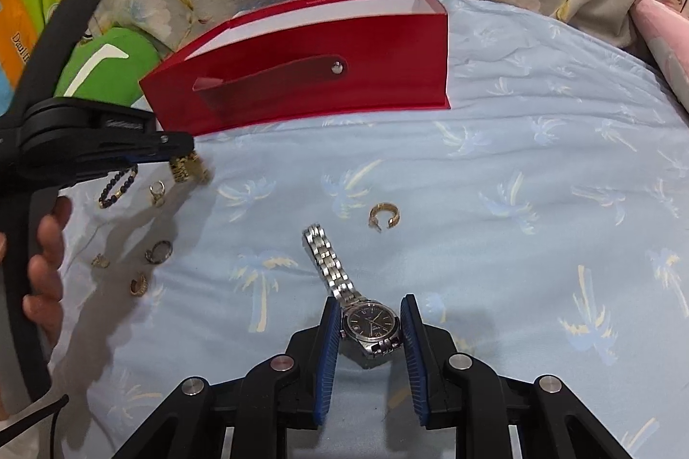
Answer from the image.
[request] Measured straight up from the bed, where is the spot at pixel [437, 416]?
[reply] 5.7 centimeters
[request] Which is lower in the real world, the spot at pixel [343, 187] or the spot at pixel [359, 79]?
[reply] the spot at pixel [343, 187]
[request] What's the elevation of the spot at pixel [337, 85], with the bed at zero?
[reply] 2.7 centimeters
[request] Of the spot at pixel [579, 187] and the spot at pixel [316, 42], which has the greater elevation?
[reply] the spot at pixel [316, 42]
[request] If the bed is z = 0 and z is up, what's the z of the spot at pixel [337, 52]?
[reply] 5.9 centimeters
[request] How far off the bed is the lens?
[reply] 13.4 centimeters
